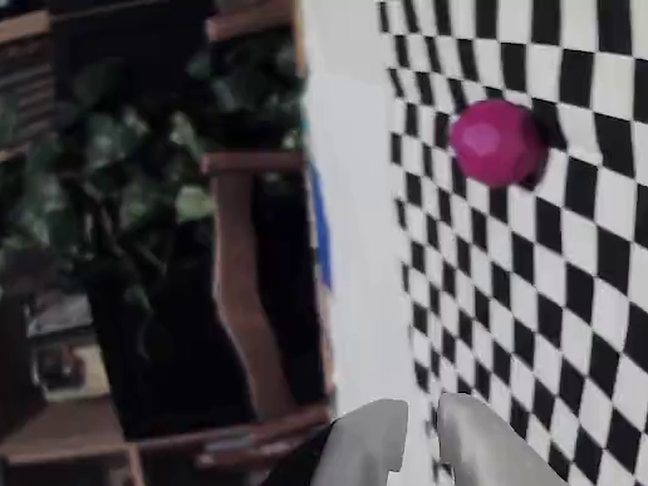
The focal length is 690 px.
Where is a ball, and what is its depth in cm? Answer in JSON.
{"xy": [496, 141], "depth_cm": 23.7}
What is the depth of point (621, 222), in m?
0.212
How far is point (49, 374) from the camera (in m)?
1.210
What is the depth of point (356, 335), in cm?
57.4
